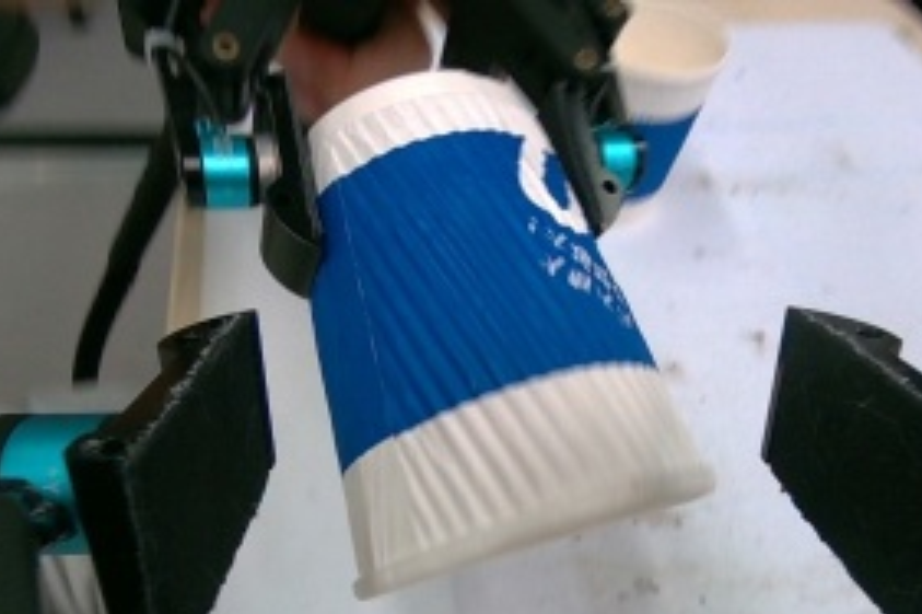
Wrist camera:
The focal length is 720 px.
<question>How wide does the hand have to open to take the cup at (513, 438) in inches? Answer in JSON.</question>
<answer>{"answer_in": 2.3}</answer>
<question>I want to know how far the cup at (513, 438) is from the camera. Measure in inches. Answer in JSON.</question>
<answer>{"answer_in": 4.6}</answer>
